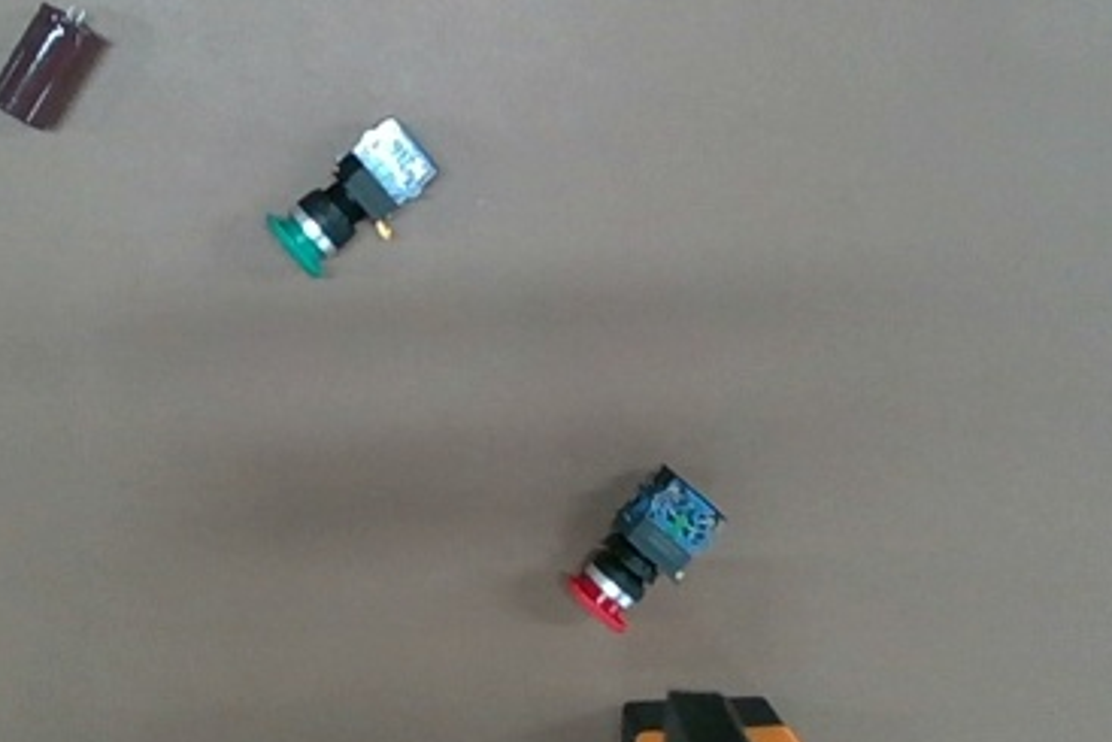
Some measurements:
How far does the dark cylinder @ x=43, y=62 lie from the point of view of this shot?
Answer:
Looks like 20.5 inches.
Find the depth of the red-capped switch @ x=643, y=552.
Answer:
Estimated at 22.1 inches.
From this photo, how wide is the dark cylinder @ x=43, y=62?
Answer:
That'd be about 1.3 inches.
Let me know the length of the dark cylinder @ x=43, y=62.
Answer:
About 2.2 inches.
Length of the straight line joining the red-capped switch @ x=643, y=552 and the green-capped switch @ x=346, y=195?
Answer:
Close to 8.7 inches.
